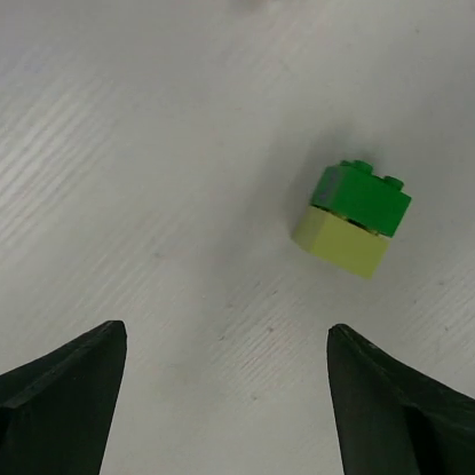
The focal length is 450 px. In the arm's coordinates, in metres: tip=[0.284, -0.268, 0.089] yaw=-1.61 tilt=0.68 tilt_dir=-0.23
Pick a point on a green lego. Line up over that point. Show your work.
Green lego: pixel (349, 191)
Spot straight below the gripper: (206, 286)
Error right in the picture ≈ 0.057 m
Error up in the picture ≈ 0.045 m
Picture right, in the arm's axes = (cos(yaw), sin(yaw)) = (cos(-1.61), sin(-1.61)) = (-0.039, -0.999)
Picture up, in the arm's axes = (-sin(yaw), cos(yaw)) = (0.999, -0.039)
Move = error right × picture right + error up × picture up = 0.057 × (-0.039, -0.999) + 0.045 × (0.999, -0.039) = (0.043, -0.059) m
New position = tip + move = (0.284, -0.268) + (0.043, -0.059) = (0.327, -0.327) m
Length of the move = √(0.043² + (-0.059)²) = 0.073 m
Lined up before moving (within 0.02 m)? 0.073 ≥ 0.02, so no
